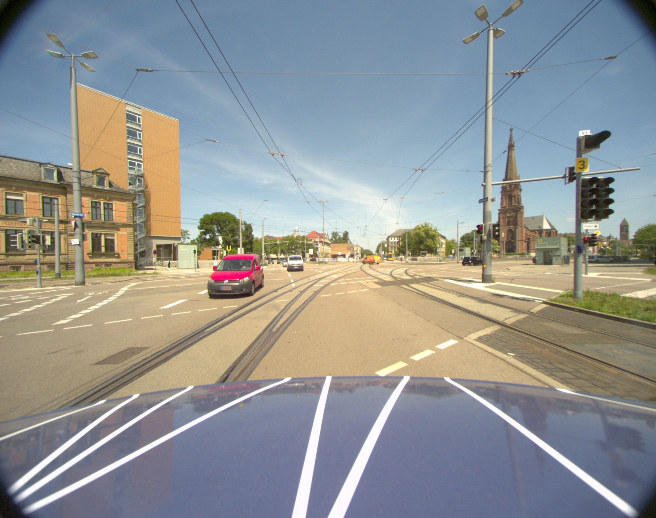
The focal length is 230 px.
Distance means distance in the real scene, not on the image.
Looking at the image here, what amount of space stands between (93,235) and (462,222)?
201ft

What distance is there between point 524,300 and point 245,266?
11.2 meters

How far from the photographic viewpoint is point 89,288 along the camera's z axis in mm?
13424

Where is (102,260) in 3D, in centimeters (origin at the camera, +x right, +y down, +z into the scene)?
(-2973, -20, 3023)

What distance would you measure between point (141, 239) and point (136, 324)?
63.0m

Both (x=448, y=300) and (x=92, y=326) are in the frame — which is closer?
(x=92, y=326)

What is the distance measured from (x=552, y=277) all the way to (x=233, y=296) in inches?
905

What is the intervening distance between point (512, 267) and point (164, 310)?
120 feet

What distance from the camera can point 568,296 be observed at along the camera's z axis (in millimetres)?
7960

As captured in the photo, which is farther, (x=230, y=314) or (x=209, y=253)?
(x=209, y=253)

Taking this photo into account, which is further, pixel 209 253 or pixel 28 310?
pixel 209 253

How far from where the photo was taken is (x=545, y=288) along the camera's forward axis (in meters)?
11.3

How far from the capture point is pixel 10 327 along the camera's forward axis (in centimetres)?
628

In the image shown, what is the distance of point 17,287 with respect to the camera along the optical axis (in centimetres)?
1590

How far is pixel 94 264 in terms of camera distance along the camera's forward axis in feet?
97.3

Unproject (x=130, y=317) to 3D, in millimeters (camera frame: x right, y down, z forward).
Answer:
(-6093, 1707, 7061)

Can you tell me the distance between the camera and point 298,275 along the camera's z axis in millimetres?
21383

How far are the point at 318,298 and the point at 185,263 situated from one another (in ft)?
126

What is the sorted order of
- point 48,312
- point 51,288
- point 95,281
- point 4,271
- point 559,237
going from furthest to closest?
point 559,237 > point 4,271 > point 95,281 > point 51,288 > point 48,312

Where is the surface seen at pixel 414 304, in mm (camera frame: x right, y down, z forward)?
(2897, 1464, 7788)

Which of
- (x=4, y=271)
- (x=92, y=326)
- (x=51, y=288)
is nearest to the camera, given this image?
(x=92, y=326)

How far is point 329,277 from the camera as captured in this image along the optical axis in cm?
1959

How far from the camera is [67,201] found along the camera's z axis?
1112 inches
